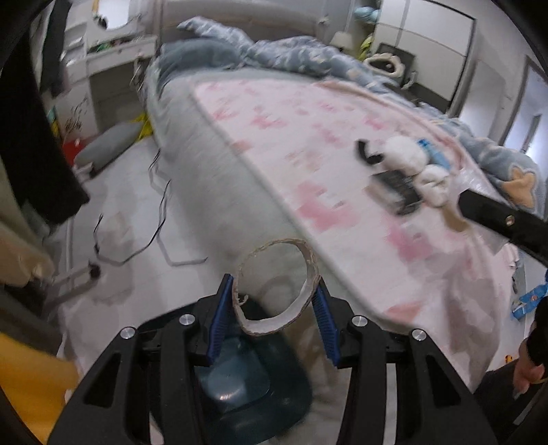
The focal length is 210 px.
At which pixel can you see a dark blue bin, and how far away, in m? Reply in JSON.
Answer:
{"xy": [253, 387], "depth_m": 0.401}

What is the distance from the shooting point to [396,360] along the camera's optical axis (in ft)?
0.198

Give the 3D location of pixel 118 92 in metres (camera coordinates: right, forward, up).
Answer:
(-1.158, 1.016, 1.015)

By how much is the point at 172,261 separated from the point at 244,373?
40.0cm

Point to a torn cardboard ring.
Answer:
(276, 285)

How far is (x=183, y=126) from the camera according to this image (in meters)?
0.438

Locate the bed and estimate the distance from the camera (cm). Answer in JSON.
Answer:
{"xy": [308, 143], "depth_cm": 28.5}

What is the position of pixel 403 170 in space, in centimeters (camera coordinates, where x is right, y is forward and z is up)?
(18.4, 24.7, 7.9)

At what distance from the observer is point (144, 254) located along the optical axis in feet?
1.997

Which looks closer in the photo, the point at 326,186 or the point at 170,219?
the point at 326,186

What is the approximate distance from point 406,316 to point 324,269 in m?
0.084

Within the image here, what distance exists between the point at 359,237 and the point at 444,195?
0.583ft

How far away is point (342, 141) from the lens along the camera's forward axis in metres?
0.310

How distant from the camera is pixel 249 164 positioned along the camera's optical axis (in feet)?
0.855

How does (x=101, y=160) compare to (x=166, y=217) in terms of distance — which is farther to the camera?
(x=101, y=160)

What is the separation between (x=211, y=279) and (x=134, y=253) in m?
0.295

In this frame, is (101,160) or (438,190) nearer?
(438,190)

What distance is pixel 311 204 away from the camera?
0.698ft

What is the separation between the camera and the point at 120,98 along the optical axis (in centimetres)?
107.3

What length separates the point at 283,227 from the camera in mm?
215
